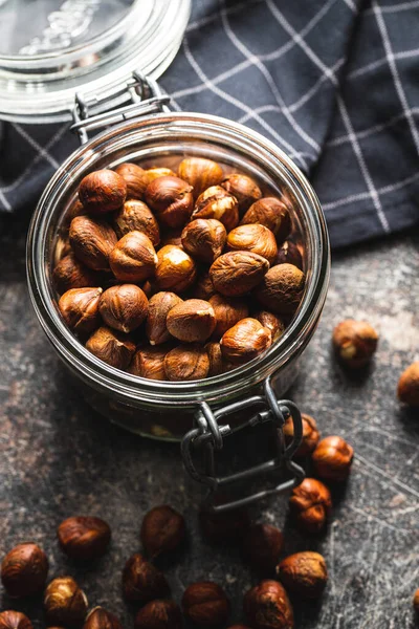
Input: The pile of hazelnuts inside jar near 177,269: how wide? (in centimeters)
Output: 8.0 cm
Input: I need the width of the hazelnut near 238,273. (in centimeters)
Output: 1.4 cm
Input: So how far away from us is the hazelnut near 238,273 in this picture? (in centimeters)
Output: 37.5 cm
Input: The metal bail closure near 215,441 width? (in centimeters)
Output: 4.0 cm
